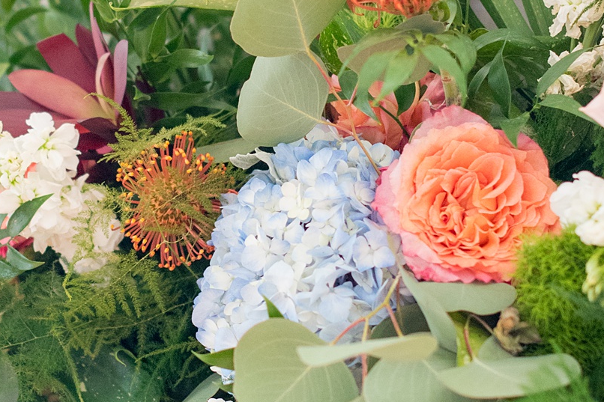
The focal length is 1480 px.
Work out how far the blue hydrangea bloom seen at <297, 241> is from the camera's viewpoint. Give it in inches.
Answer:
30 in.
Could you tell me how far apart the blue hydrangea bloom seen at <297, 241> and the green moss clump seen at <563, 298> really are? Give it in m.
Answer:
0.14 m.
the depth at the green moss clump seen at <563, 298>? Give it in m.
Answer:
0.72 m.
